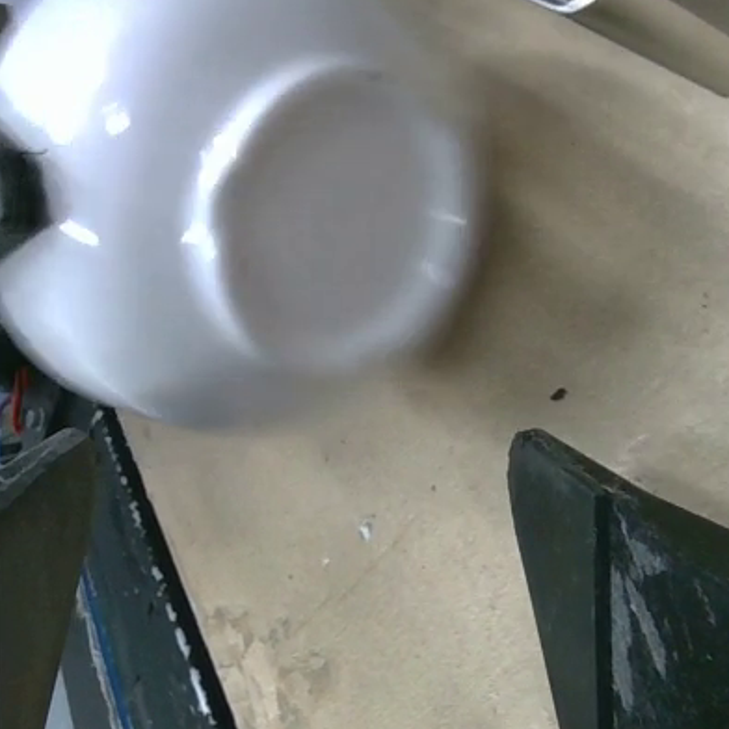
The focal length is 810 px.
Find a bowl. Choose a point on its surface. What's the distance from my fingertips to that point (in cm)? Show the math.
Where the fingertips would meet: pixel (302, 443), depth: about 15.0 cm
Bowl: pixel (233, 106), depth: about 13.3 cm
Forward = object depth - fingertip depth = 13.3 - 15.0 = -1.7 cm
Right of the fingertips: about -1.1 cm
Down from the fingertips: about -5.7 cm
Straight-line distance = sqrt(forward^2 + right^2 + down^2) = sqrt((-1.7)^2 + (-1.1)^2 + (-5.7)^2) = 6.0 cm
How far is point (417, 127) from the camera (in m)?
0.145
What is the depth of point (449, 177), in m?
0.151
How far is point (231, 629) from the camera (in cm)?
27.8
